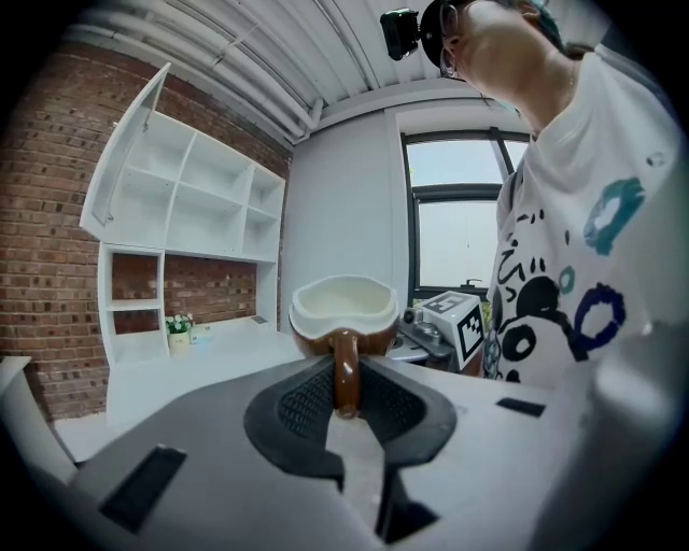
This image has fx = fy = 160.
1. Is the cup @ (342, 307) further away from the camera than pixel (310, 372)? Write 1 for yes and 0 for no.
1
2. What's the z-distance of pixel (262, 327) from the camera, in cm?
108.5 cm, roughly.
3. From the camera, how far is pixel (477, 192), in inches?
Its depth is about 42.8 in.
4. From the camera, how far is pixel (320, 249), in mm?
Depth: 1364 mm.
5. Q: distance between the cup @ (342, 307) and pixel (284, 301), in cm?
155.2 cm
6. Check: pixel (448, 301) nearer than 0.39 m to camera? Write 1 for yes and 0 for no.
1
